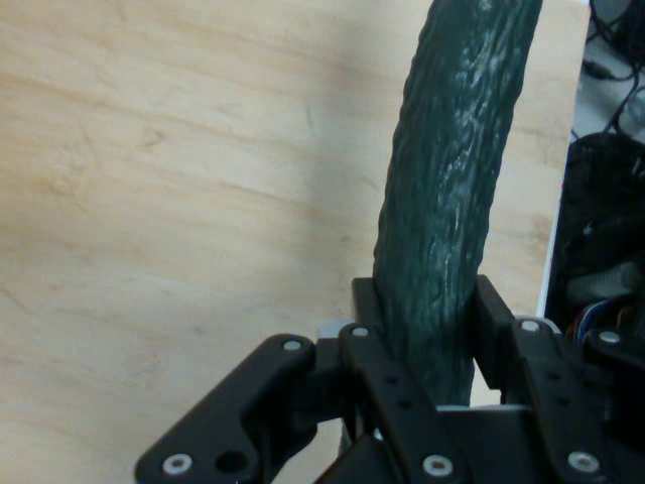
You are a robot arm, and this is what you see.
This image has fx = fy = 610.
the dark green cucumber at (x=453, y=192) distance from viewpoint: 16.9 centimetres.
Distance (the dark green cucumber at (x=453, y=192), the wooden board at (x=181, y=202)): 14.3 centimetres.
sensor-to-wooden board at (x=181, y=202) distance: 27.3 centimetres.
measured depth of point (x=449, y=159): 16.8 centimetres.
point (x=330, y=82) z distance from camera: 29.3 centimetres.
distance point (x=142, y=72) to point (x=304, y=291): 12.6 centimetres.
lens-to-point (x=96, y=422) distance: 25.0 centimetres.
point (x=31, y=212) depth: 26.6 centimetres.
